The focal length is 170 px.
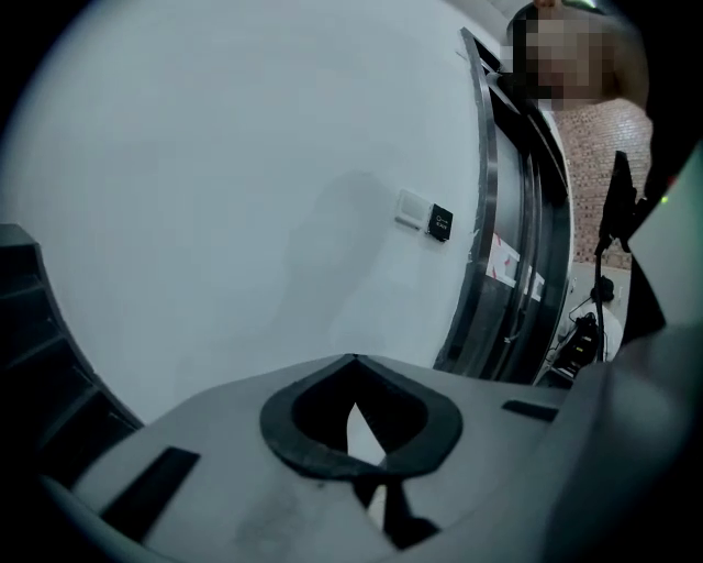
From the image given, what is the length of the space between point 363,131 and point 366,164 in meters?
0.099

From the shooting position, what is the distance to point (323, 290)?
37.5 cm

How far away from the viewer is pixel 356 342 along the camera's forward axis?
0.419 m

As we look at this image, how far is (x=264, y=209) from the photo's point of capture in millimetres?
312

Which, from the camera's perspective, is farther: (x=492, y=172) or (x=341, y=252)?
(x=492, y=172)

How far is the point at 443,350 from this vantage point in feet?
1.684

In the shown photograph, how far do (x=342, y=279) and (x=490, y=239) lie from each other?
0.528m

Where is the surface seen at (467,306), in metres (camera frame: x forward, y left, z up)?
(0.482, -0.379, -0.088)

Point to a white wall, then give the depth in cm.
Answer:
[242,198], 29.3 cm

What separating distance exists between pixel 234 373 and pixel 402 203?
0.615m

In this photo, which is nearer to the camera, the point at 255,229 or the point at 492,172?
the point at 255,229

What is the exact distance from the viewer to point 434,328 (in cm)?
49.3

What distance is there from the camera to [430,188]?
42.0cm

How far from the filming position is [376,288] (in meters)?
0.414

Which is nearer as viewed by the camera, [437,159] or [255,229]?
[255,229]

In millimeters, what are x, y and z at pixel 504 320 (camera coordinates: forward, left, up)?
(957, -1127, -303)

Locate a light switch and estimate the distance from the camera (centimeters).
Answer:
[413, 209], 41.2 centimeters

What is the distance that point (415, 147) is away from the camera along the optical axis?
389mm

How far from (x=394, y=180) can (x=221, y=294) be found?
1.635 ft
